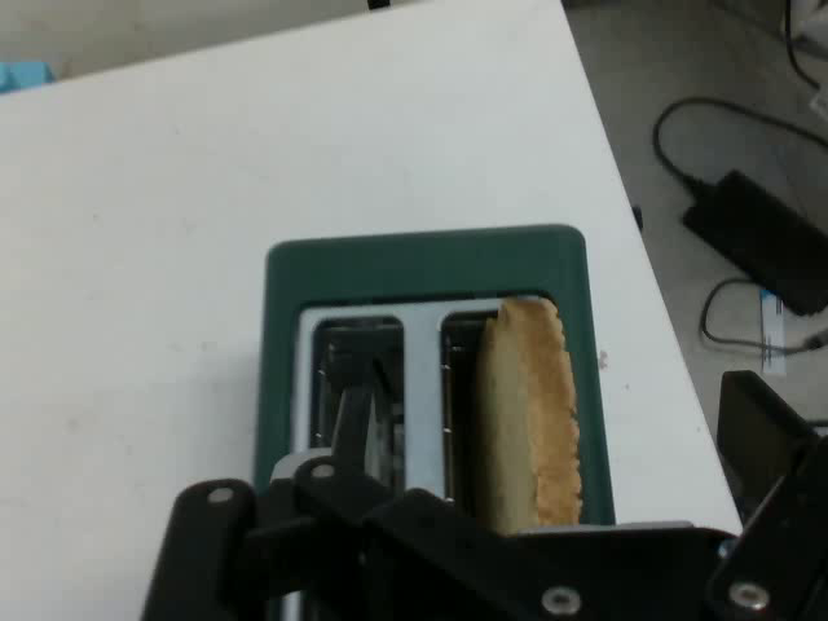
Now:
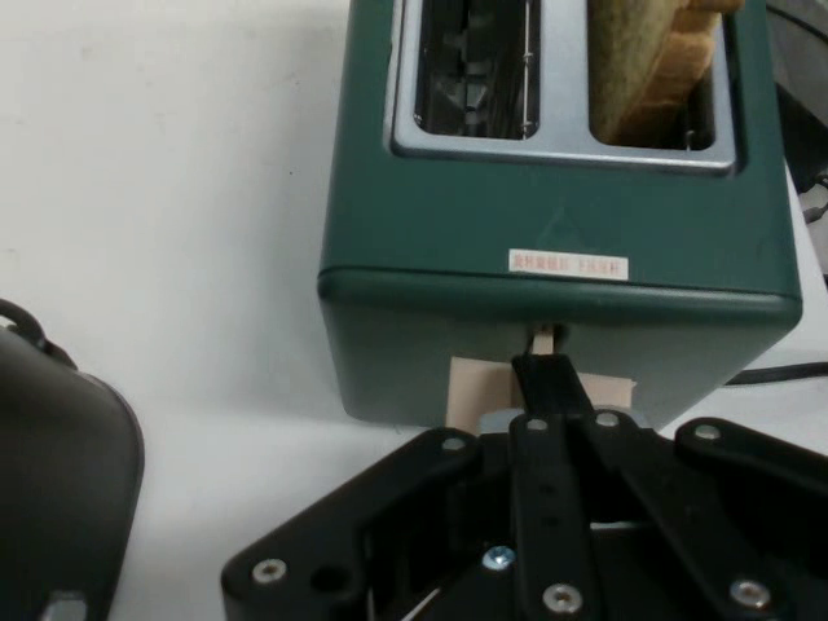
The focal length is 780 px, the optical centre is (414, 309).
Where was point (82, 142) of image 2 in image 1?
[73, 517]
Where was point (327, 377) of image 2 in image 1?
out of view
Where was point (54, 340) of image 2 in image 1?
out of view
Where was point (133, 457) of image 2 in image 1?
out of view
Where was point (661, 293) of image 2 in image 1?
out of view
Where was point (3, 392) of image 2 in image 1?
out of view
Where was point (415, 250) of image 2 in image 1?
out of view
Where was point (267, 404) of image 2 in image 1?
out of view
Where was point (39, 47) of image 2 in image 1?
[32, 421]
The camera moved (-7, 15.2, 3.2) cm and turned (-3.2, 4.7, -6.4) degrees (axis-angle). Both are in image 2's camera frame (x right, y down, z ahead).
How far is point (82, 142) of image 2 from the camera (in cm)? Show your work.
Match in image 1: (73, 517)
Lens distortion: small
Without the rotation = (73, 517) rotated by (3.2, -4.7, 6.4) degrees = (-21, 435)
Shift in y = 435 − 142 = 293 px
Pixels from centre = 435 − 309 = 126 px
Depth = (focal length × move down − pixels from centre × move ahead) / shift = (780 × 15.2 − 126 × 3.2) / 293 = (11856 − 403.2) / 293 = 11452.8 / 293 = 39.1 cm
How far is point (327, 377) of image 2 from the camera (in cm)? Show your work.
Match in image 1: out of view, so can't triangulate
Depth ≈ 35.6 cm
